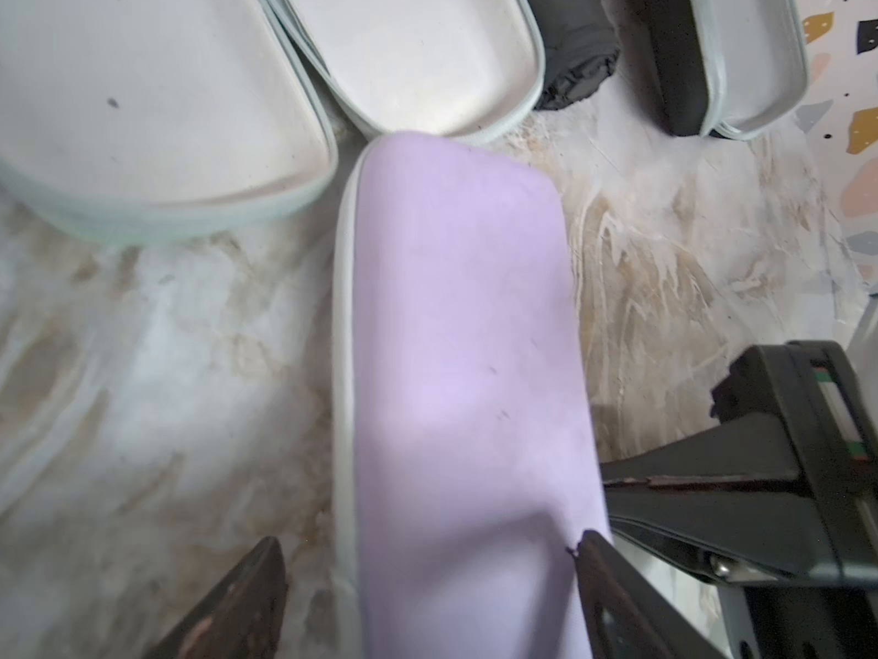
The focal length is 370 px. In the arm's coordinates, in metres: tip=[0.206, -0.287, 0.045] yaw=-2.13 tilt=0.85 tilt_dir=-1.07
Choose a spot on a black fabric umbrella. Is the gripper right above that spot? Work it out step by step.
Black fabric umbrella: pixel (578, 33)
Going straight down, the gripper lands at: (434, 551)
Offset right in the picture ≈ 0.066 m
Offset up in the picture ≈ 0.189 m
Picture right, in the arm's axes = (cos(yaw), sin(yaw)) = (cos(-2.13), sin(-2.13)) = (-0.531, -0.848)
Picture up, in the arm's axes = (-sin(yaw), cos(yaw)) = (0.848, -0.531)
Move = offset right × picture right + offset up × picture up = 0.066 × (-0.531, -0.848) + 0.189 × (0.848, -0.531) = (0.125, -0.156) m
Target = tip + move = (0.206, -0.287) + (0.125, -0.156) = (0.331, -0.443) m
Length of the move = √(0.125² + (-0.156)²) = 0.200 m
Lined up (within 0.02 m)? 0.200 ≥ 0.02, so no
